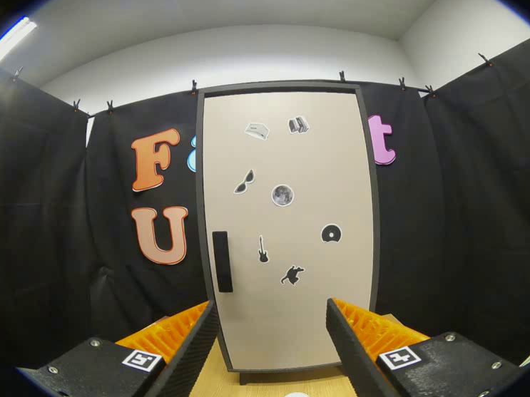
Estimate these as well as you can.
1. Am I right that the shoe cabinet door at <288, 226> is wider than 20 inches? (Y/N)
N
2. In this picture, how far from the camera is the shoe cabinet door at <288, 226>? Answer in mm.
481 millimeters
